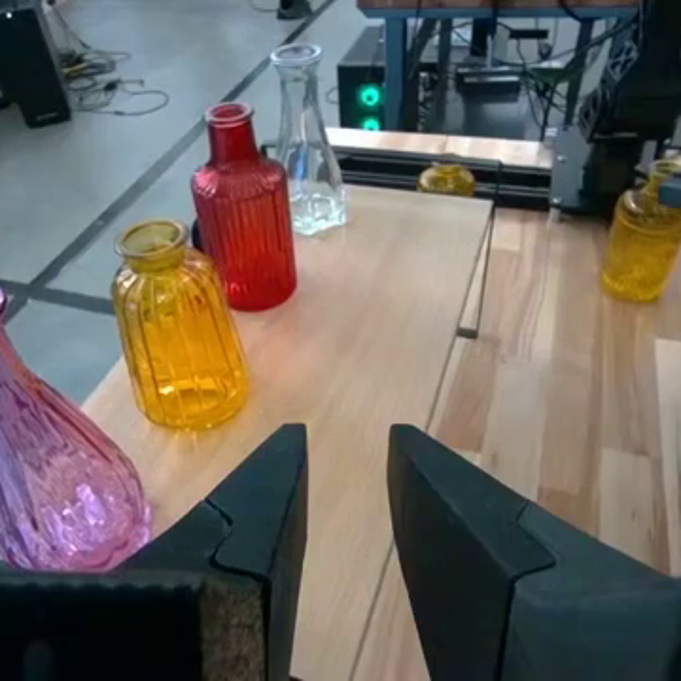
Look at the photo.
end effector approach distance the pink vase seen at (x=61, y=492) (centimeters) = 11.3
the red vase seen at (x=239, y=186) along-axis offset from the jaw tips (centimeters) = 27.5
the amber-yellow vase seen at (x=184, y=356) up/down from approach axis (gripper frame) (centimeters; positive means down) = 5.6
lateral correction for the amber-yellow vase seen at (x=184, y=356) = left
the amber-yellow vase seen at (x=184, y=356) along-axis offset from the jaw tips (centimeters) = 19.5
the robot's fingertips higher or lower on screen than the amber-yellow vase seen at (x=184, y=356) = lower
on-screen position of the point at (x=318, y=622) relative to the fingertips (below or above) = below
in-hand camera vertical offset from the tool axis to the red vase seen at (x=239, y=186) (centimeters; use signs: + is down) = -2.1
